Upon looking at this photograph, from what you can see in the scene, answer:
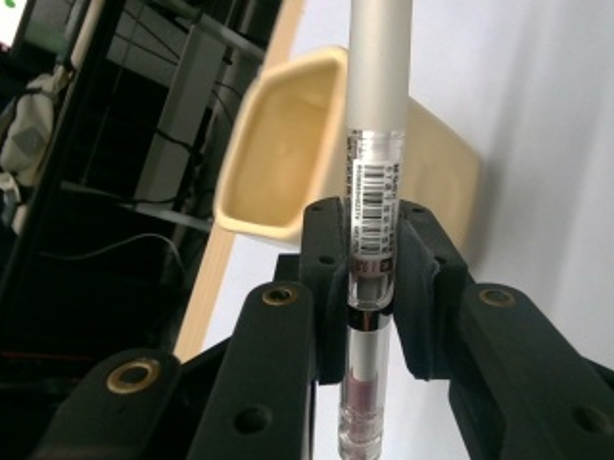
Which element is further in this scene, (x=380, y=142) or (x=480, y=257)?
(x=480, y=257)

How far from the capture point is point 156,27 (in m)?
1.614

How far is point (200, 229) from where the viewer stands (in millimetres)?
1768

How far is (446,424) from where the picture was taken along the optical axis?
20.7 cm

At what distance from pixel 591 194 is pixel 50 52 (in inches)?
56.63

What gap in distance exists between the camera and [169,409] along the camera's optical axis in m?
0.059

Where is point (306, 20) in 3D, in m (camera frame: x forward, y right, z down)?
(0.422, 0.000, -0.213)

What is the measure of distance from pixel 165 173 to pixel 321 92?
1640mm

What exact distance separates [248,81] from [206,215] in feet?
2.111

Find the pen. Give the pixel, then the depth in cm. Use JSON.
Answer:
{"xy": [371, 192], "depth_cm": 9.3}

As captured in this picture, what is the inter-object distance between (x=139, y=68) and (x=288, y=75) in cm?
162.0

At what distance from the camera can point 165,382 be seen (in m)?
0.062

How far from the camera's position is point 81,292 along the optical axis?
1.545 meters

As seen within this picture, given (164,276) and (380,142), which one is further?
(164,276)

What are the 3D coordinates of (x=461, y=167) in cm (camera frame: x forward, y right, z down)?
(20.7, 7.9, -3.2)

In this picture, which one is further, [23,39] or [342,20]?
[23,39]

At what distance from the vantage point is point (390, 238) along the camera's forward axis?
9.6cm

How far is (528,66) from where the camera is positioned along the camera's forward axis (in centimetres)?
22.4
